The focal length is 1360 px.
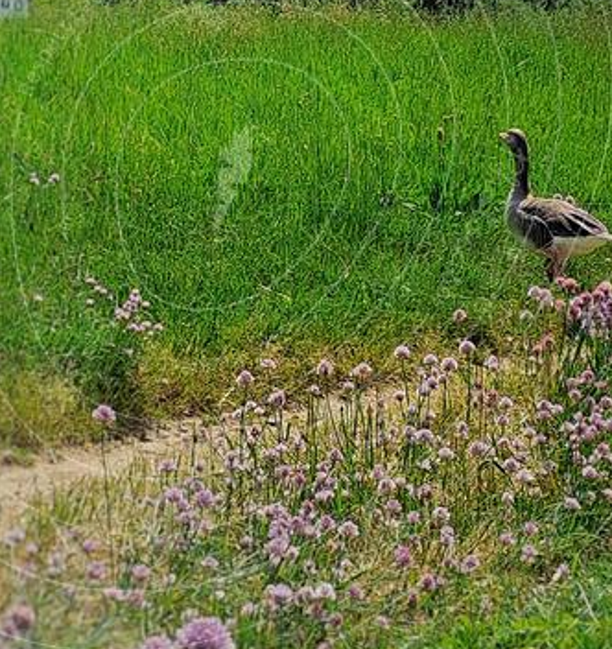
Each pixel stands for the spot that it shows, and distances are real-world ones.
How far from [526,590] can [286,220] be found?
78.1 inches

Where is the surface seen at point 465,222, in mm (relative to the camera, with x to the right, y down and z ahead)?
(667, -432, 5716)

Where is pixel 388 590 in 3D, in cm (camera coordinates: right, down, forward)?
(25, 83, 434)

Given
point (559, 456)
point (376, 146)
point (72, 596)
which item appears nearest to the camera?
point (72, 596)

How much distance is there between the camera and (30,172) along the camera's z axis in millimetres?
4979

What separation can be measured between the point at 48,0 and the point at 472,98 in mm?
1863

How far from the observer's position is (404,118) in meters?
5.80

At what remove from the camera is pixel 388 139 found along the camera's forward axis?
5829 mm

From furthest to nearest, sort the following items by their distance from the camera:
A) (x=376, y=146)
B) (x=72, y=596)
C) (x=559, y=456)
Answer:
(x=376, y=146), (x=559, y=456), (x=72, y=596)

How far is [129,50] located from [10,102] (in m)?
0.58

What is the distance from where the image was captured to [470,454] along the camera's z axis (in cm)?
489

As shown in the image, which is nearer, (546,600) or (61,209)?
(546,600)

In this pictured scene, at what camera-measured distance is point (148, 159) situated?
5428 mm

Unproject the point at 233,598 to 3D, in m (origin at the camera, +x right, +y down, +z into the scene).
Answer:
(-0.22, 0.82, 4.17)

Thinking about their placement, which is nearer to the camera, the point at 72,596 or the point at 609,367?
the point at 72,596

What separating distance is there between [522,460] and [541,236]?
1071mm

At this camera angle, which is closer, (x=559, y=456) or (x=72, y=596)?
(x=72, y=596)

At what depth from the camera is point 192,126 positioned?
5.55m

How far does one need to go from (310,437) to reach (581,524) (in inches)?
38.4

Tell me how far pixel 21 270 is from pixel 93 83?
85 cm

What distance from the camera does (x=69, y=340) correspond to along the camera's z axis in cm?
493

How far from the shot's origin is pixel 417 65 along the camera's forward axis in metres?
5.69

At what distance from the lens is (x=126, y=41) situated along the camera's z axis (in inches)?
205
